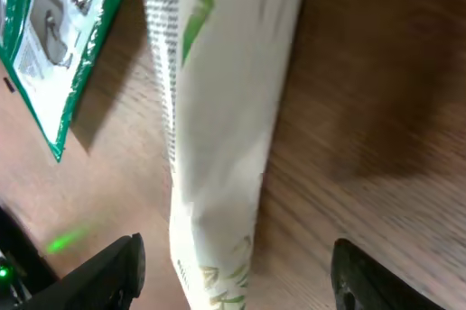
Of the thin green packet at (44, 22) or the package at (220, 26), which one would someone be wrong to call the one on the right in this photo? Return JSON.
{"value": "the thin green packet"}

After a horizontal flip of the picture, which one should I tell a viewer is the leftmost, the thin green packet at (44, 22) or the package at (220, 26)? Return JSON.
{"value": "the package"}

